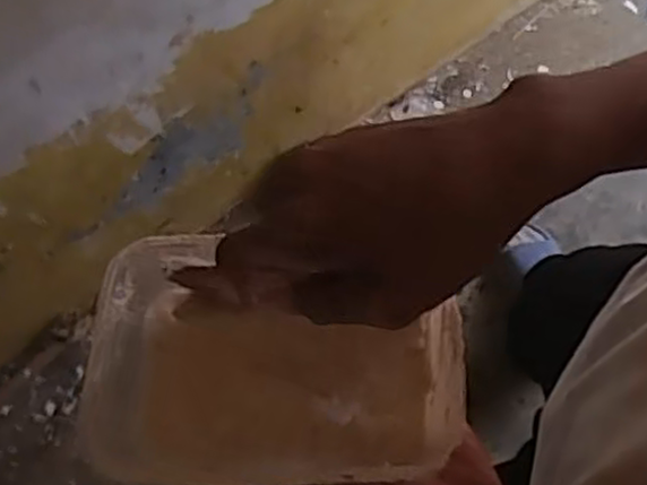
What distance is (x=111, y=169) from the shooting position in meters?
1.169

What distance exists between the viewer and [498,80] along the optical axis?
5.130ft

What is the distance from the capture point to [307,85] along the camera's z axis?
52.69 inches

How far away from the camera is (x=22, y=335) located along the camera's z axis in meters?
1.356

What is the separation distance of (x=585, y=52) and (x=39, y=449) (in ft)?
3.961

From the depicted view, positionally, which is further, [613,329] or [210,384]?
[613,329]

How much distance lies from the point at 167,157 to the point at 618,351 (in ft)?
3.012

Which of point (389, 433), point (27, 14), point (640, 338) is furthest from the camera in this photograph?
point (27, 14)

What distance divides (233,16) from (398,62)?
483mm

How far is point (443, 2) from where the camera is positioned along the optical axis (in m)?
1.342

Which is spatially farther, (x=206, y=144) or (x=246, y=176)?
(x=246, y=176)

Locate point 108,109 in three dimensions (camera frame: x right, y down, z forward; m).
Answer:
(-0.264, -0.164, 1.007)

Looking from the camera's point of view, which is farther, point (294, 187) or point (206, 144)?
point (206, 144)

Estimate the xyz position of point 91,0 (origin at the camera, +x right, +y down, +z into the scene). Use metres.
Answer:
(-0.239, -0.249, 0.847)

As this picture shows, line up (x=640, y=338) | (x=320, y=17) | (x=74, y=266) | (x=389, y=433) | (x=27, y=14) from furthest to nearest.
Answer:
(x=74, y=266) > (x=320, y=17) > (x=27, y=14) > (x=640, y=338) > (x=389, y=433)

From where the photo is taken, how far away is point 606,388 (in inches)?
18.06

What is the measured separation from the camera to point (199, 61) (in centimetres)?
106.9

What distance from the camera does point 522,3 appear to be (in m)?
1.529

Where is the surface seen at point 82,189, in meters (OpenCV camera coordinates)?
(-0.341, -0.075, 1.156)

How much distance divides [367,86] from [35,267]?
2.097 feet

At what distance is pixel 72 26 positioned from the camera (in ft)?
2.833

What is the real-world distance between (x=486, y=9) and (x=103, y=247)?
79.4 cm

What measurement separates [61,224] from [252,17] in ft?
1.366
